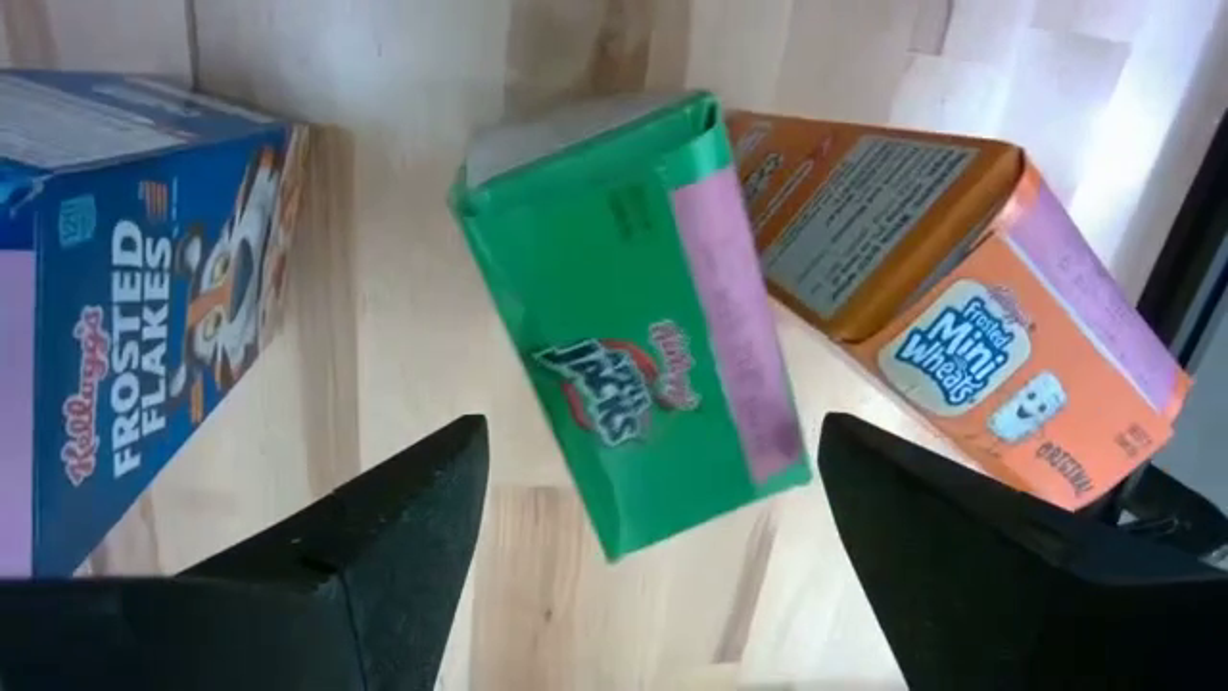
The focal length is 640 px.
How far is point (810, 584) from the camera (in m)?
0.295
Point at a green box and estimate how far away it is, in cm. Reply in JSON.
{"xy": [634, 327], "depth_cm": 9.9}
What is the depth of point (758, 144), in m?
0.180
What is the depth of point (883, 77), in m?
0.214
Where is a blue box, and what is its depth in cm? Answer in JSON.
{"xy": [135, 327], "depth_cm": 10.8}
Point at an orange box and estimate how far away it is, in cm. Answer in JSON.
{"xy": [960, 271], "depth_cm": 10.5}
